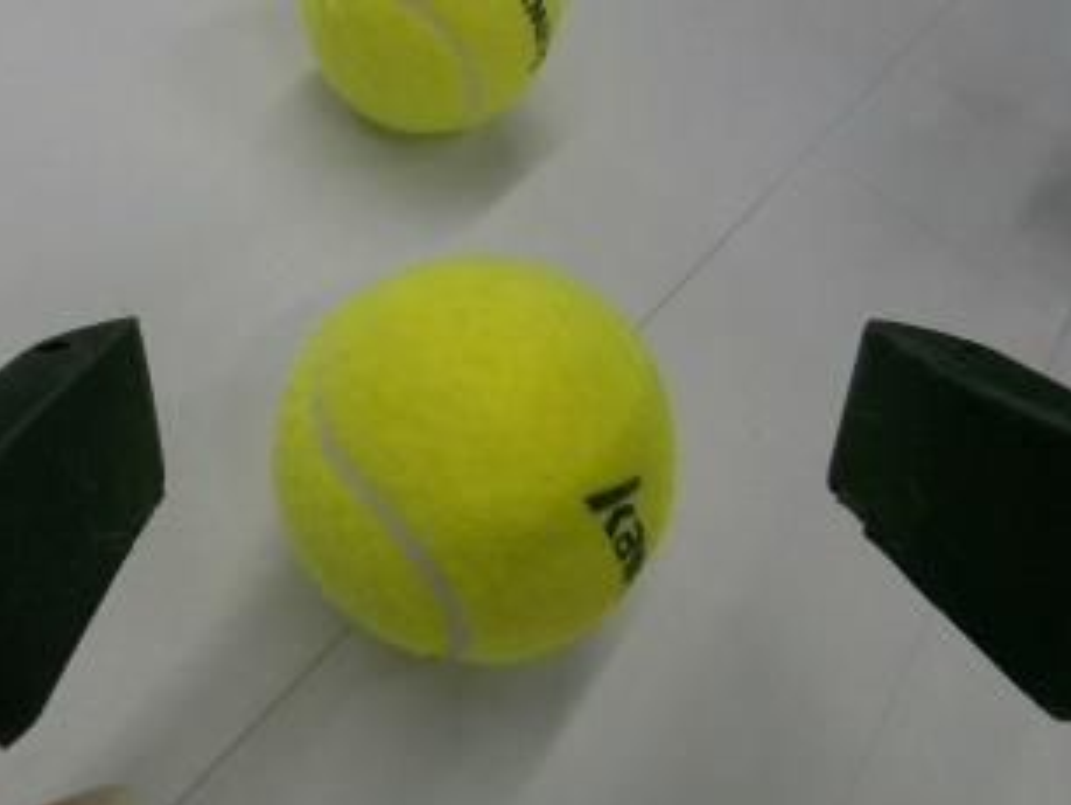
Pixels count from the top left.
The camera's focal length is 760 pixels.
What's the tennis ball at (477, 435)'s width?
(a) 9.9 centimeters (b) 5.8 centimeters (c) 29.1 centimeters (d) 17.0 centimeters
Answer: b
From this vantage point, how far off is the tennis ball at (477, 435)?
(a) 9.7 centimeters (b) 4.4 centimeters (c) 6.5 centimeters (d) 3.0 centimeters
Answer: a
